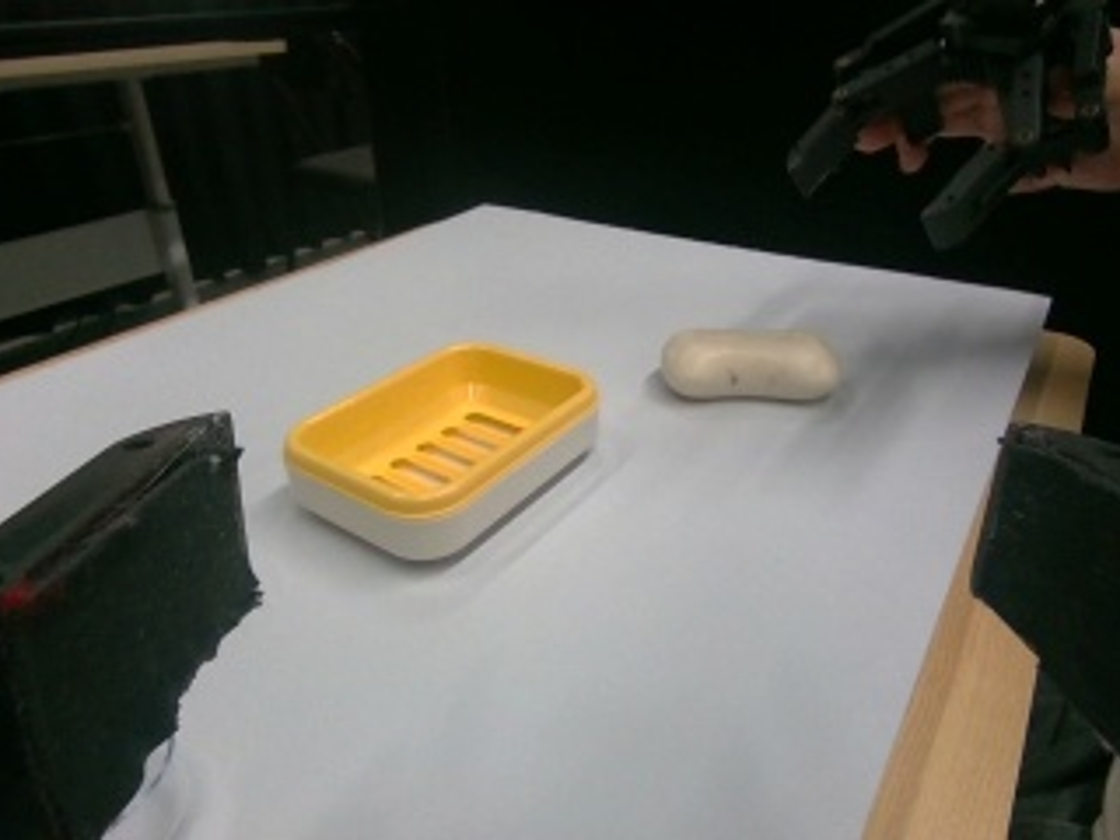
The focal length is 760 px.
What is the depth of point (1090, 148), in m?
0.294
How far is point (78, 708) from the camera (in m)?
0.063
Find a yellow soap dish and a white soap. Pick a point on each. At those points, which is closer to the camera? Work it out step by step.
Yellow soap dish: at (421, 456), depth ≈ 35.3 cm
White soap: at (722, 362), depth ≈ 39.9 cm
Depths: 35.3 < 39.9
Closer to the camera: yellow soap dish
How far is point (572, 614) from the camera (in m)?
0.278
